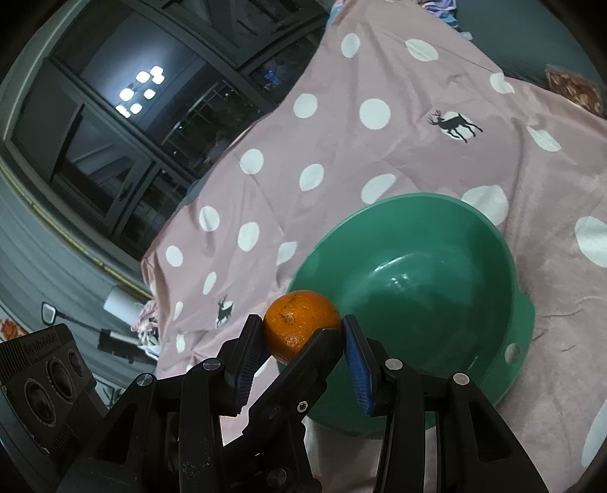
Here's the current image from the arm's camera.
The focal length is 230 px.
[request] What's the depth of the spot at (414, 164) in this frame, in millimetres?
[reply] 327 mm
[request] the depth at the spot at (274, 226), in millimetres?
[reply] 495 mm
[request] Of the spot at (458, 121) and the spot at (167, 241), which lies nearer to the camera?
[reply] the spot at (458, 121)
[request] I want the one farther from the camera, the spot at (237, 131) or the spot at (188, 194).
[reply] the spot at (237, 131)
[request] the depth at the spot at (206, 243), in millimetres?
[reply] 631 mm
